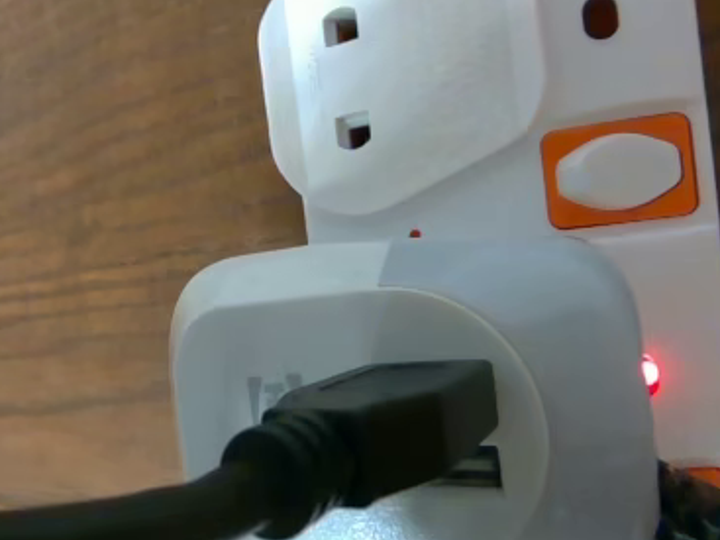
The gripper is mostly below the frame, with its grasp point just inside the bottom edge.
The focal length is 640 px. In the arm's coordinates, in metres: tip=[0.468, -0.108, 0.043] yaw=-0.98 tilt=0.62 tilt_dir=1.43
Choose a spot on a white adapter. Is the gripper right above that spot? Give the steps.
White adapter: pixel (434, 326)
Where the gripper would land: (269, 536)
Error right in the image ≈ 0.026 m
Error up in the image ≈ 0.032 m
Image right, in the arm's axes = (cos(yaw), sin(yaw)) = (cos(-0.98), sin(-0.98)) = (0.557, -0.830)
Image up, in the arm's axes = (-sin(yaw), cos(yaw)) = (0.830, 0.557)
Move = error right × image right + error up × image up = 0.026 × (0.557, -0.830) + 0.032 × (0.830, 0.557) = (0.041, -0.004) m
Goal = tip + move = (0.468, -0.108) + (0.041, -0.004) = (0.509, -0.112) m
Length of the move = √(0.041² + (-0.004)²) = 0.041 m
Lined up (within 0.02 m)? 0.041 ≥ 0.02, so no
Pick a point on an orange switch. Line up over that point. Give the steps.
Orange switch: pixel (620, 171)
Where the gripper would land: (269, 536)
Error right in the image ≈ 0.046 m
Error up in the image ≈ 0.055 m
Image right, in the arm's axes = (cos(yaw), sin(yaw)) = (cos(-0.98), sin(-0.98)) = (0.557, -0.830)
Image up, in the arm's axes = (-sin(yaw), cos(yaw)) = (0.830, 0.557)
Move = error right × image right + error up × image up = 0.046 × (0.557, -0.830) + 0.055 × (0.830, 0.557) = (0.071, -0.008) m
Goal = tip + move = (0.468, -0.108) + (0.071, -0.008) = (0.539, -0.116) m
Length of the move = √(0.071² + (-0.008)²) = 0.071 m
Lined up before moving (within 0.02 m)? 0.071 ≥ 0.02, so no
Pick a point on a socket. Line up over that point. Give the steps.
Socket: pixel (650, 71)
Where the gripper would land: (269, 536)
Error right in the image ≈ 0.049 m
Error up in the image ≈ 0.069 m
Image right, in the arm's axes = (cos(yaw), sin(yaw)) = (cos(-0.98), sin(-0.98)) = (0.557, -0.830)
Image up, in the arm's axes = (-sin(yaw), cos(yaw)) = (0.830, 0.557)
Move = error right × image right + error up × image up = 0.049 × (0.557, -0.830) + 0.069 × (0.830, 0.557) = (0.085, -0.002) m
Goal = tip + move = (0.468, -0.108) + (0.085, -0.002) = (0.553, -0.110) m
Length of the move = √(0.085² + (-0.002)²) = 0.085 m
Lined up before moving (within 0.02 m)? 0.085 ≥ 0.02, so no
